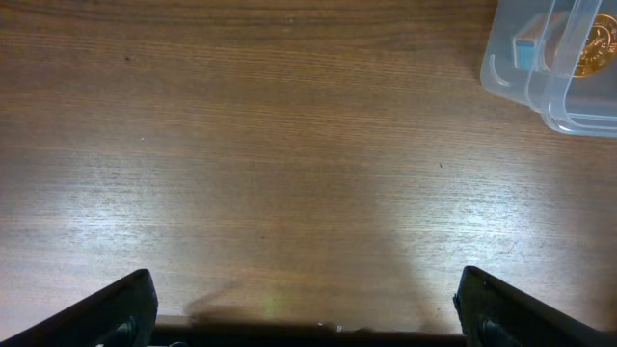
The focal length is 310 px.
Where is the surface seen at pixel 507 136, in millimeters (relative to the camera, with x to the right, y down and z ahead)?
(174, -34, 274)

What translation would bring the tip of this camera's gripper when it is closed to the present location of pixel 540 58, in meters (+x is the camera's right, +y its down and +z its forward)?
(0.130, -0.099, 0.078)

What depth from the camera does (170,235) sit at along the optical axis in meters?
0.312

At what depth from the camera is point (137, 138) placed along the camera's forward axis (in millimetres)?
274

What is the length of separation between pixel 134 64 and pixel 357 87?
7.14 inches

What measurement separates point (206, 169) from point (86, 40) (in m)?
0.137

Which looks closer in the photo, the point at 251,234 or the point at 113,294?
the point at 113,294

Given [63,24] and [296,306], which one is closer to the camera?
[63,24]

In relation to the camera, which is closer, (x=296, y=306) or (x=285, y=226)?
(x=285, y=226)

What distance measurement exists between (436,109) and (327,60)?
10.1 centimetres

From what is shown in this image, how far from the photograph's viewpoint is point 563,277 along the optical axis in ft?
1.094

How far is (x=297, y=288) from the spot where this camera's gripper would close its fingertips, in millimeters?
259

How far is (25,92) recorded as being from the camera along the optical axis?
0.259 meters

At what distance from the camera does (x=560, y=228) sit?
31.1 cm

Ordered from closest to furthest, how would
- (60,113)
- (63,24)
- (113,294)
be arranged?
(113,294) < (63,24) < (60,113)

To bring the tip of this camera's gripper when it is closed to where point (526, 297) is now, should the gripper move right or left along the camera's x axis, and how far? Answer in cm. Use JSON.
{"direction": "right", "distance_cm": 5.2}

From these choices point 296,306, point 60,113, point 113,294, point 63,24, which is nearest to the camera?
point 113,294

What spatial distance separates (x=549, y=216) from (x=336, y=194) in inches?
8.37

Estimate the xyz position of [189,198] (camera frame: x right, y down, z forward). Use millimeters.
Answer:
(-114, 22, 296)

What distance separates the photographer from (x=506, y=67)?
0.234 m

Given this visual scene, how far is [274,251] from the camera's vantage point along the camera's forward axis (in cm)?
31.9

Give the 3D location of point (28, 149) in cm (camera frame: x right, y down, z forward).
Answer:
(-25.2, -2.2, 27.8)

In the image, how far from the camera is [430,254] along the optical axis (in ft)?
1.056

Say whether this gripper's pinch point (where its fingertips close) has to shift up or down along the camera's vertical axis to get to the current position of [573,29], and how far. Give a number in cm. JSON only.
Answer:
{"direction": "up", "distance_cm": 10.6}

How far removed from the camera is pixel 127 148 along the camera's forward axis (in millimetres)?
277

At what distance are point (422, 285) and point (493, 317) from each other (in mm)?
284

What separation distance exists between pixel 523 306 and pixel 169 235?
309 mm
